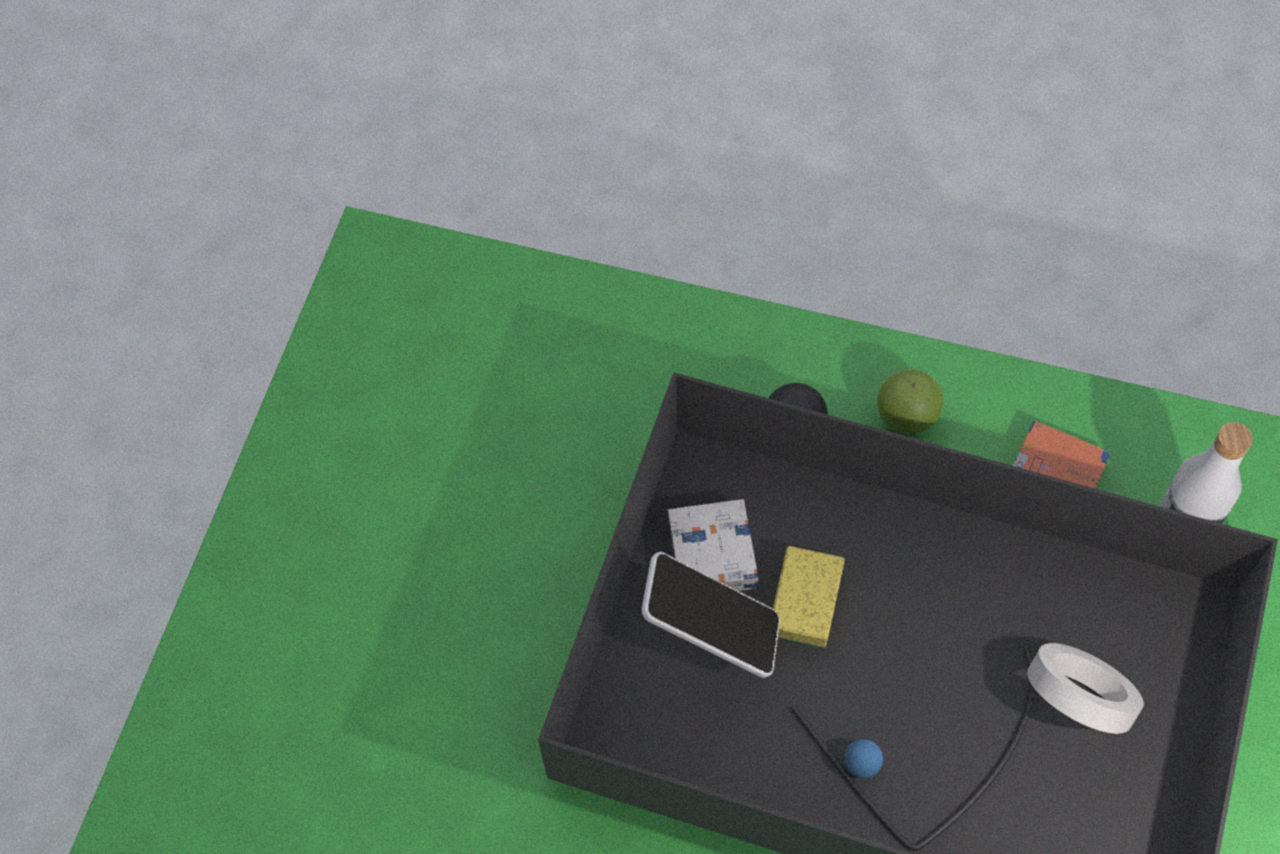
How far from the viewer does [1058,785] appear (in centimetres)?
171.8

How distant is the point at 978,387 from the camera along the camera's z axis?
1.922 metres

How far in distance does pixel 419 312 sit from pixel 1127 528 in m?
0.785

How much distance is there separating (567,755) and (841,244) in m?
1.287

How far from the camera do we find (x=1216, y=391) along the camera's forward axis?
8.528 ft

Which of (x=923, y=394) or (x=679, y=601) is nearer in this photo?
(x=679, y=601)

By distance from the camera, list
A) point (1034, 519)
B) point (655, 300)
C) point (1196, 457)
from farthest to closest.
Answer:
point (655, 300), point (1034, 519), point (1196, 457)

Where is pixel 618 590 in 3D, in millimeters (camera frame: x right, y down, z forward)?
(-22, 165, 1819)

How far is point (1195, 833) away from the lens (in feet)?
5.508

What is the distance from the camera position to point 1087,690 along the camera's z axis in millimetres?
1761

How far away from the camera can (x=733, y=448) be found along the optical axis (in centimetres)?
189.2

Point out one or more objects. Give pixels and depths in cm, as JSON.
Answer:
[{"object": "sponge", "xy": [807, 596], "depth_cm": 178.1}, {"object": "phone", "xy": [711, 614], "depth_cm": 171.5}]

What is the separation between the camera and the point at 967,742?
5.706 ft

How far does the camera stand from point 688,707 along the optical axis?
5.782ft

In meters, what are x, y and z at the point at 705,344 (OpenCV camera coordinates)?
(0.071, -0.089, 1.955)

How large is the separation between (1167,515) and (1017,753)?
0.270 meters

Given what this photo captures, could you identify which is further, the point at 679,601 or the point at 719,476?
the point at 719,476

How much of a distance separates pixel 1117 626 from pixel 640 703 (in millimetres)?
480
